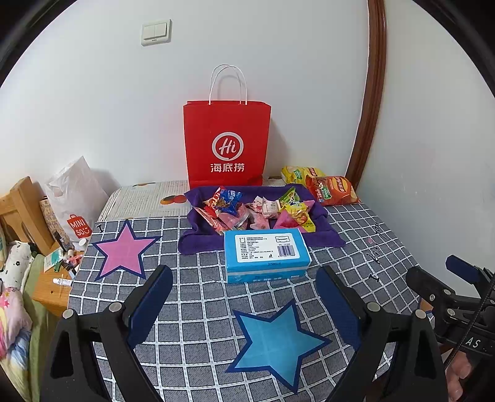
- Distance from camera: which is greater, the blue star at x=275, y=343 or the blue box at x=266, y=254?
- the blue box
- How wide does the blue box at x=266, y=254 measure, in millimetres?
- 100 mm
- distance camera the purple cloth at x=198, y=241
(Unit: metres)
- 0.383 m
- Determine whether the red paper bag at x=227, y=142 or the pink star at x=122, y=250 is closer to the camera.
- the pink star
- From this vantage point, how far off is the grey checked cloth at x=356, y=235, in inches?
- 18.3 in
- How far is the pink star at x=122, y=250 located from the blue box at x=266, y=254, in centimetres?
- 32.5 cm
